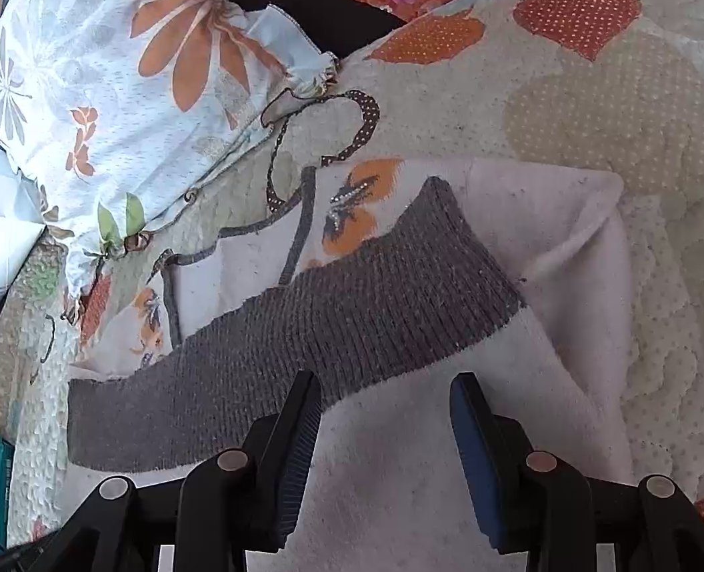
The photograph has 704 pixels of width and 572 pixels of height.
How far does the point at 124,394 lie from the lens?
26.5cm

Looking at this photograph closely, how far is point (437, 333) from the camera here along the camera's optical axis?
0.13 meters

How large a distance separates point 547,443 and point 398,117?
20.6 centimetres

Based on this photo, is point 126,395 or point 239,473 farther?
point 126,395

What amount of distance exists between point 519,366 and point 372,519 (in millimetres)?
69

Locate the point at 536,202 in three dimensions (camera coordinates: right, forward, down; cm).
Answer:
(7.6, 15.5, -3.5)

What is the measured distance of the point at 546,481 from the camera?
68 millimetres

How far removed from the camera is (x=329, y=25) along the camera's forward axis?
13.17 inches

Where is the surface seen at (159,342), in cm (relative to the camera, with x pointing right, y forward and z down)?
(-15.4, 29.9, 4.5)

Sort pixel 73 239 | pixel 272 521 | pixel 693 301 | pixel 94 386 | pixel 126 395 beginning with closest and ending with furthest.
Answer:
pixel 272 521 → pixel 693 301 → pixel 126 395 → pixel 94 386 → pixel 73 239

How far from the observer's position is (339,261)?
0.631 ft

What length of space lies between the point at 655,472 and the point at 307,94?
33.3cm

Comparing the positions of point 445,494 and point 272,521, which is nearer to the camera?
point 272,521

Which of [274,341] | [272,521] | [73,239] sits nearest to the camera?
[272,521]

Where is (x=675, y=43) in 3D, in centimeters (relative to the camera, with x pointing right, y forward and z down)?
(17.4, 14.0, -13.2)

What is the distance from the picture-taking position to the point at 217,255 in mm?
287

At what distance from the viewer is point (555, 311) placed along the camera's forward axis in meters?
0.12

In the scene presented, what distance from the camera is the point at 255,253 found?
25.7cm

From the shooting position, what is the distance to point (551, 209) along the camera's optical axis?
5.83 inches

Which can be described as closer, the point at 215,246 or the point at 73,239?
the point at 215,246

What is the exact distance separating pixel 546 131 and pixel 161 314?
30.3 centimetres

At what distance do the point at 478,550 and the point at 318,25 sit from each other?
16.06 inches

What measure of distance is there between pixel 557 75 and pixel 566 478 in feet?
0.66
